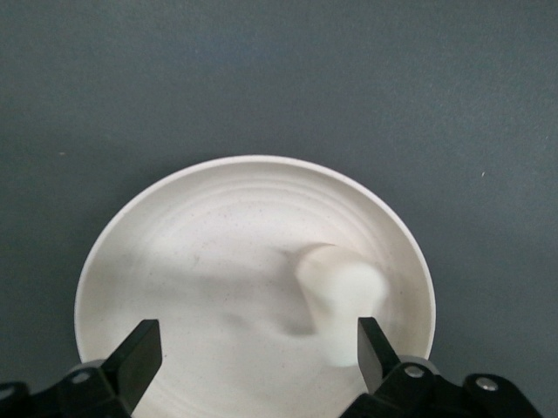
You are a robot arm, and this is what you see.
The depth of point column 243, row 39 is 18 cm.
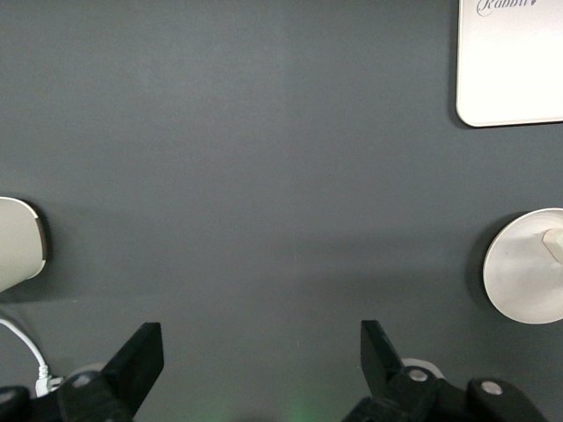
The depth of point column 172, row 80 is 51 cm.
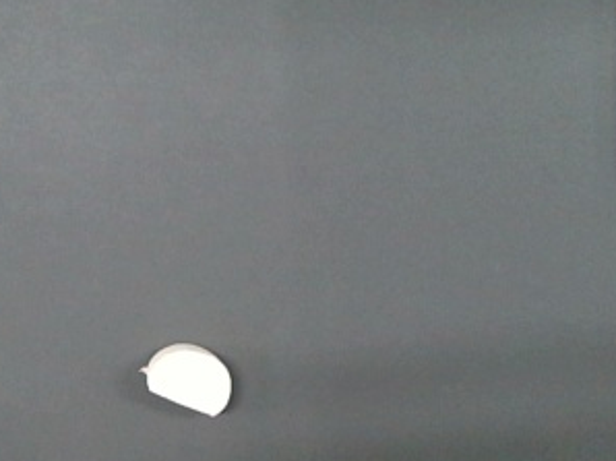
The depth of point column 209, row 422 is 61 cm.
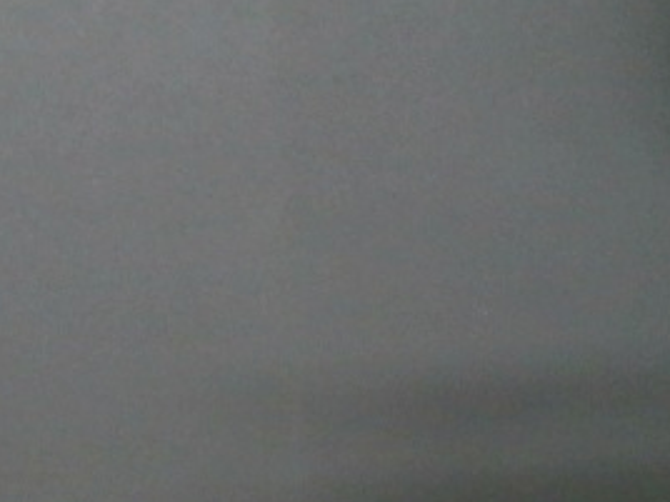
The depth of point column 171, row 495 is 56 cm.
